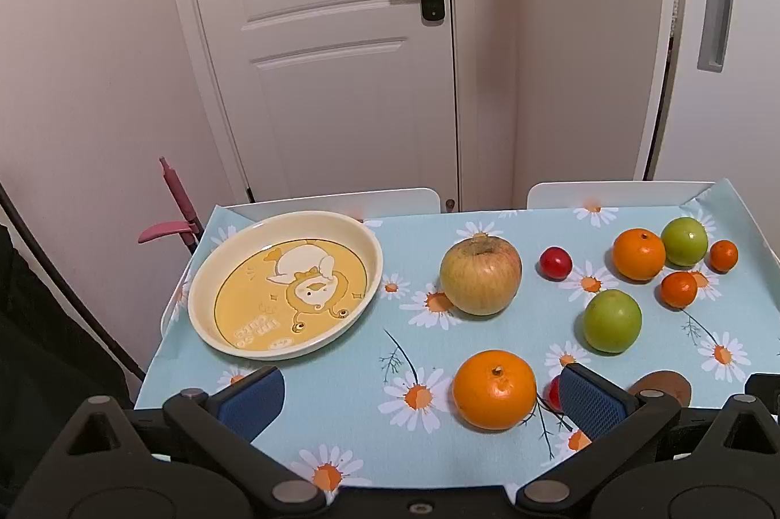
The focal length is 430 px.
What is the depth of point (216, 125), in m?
1.29
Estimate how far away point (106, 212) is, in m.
0.79
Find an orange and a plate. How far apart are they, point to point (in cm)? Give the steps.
Orange: pixel (495, 388), depth ~ 28.9 cm
Plate: pixel (369, 242), depth ~ 43.7 cm
Gap across the image ~ 15.4 cm
Depth gap = 43.7 - 28.9 = 14.8 cm
Straight-line distance = sqrt(gap across the image**2 + depth gap**2) = sqrt(15.4**2 + 14.8**2) = 21.4 cm
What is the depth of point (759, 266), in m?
0.39
